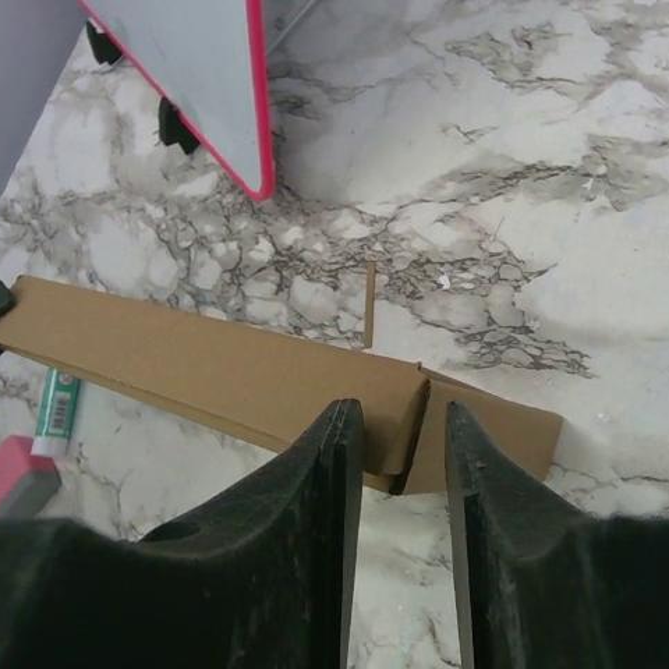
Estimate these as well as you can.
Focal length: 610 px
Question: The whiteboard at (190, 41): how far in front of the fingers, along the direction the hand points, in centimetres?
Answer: roughly 26.7 centimetres

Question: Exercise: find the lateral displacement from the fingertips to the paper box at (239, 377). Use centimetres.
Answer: 5.0 centimetres left

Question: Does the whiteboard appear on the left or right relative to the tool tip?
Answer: left

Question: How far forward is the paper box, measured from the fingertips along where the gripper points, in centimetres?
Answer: roughly 2.4 centimetres

